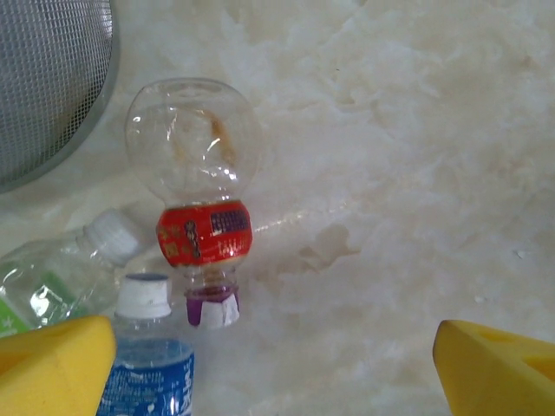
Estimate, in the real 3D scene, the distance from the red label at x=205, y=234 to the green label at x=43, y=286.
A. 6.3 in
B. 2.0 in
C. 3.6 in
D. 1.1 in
C
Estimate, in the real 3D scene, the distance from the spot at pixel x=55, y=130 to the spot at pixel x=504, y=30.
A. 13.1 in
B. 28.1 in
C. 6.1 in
A
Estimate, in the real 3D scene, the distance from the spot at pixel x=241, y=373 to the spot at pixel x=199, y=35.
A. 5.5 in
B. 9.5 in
B
